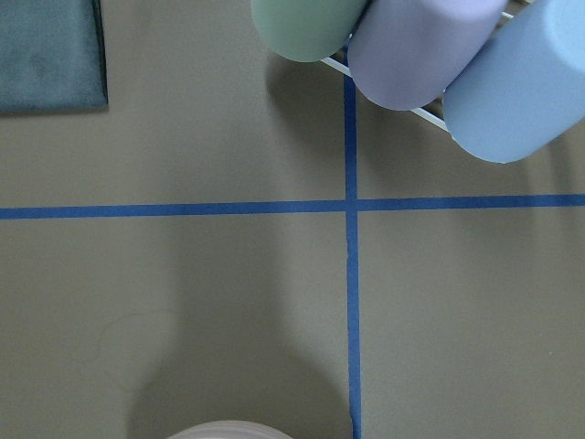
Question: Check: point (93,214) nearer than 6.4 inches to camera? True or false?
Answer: False.

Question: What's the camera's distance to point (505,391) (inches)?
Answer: 14.1 inches.

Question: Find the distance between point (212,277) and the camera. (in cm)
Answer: 37.6 centimetres, roughly.

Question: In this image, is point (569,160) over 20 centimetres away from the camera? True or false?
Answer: True.

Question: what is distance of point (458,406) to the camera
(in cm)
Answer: It's roughly 36.1 centimetres from the lens.

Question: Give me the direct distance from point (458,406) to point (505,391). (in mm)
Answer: Roughly 42 millimetres in a straight line.

